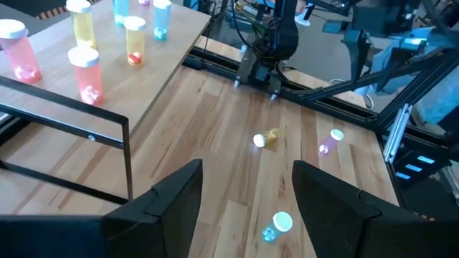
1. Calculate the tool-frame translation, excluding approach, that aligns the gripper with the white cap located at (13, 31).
Left by 22.6 cm; up by 7.0 cm
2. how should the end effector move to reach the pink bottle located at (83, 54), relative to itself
Left by 15.7 cm; up by 4.8 cm; forward by 14.3 cm
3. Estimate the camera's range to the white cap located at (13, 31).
Around 22.8 cm
